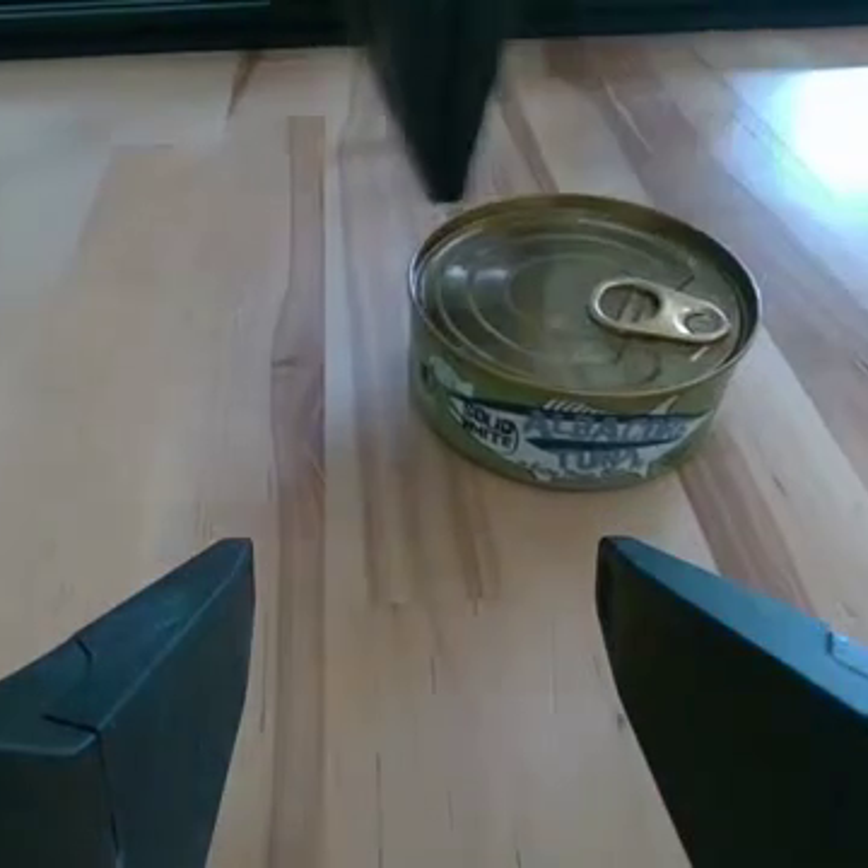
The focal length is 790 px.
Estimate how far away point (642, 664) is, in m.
0.09
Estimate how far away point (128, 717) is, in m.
0.06
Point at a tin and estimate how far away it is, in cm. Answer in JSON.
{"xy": [587, 341], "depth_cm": 18.2}
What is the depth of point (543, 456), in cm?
18.5
